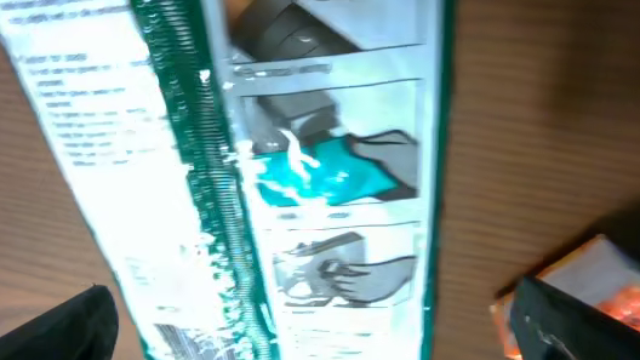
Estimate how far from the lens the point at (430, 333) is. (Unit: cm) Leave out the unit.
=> 17.1
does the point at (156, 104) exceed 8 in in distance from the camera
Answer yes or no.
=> No.
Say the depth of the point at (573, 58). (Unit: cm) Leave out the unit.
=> 11.5
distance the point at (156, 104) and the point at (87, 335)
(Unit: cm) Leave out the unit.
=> 6.6
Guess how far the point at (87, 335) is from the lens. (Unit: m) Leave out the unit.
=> 0.082
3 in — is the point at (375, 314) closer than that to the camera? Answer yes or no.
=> No.
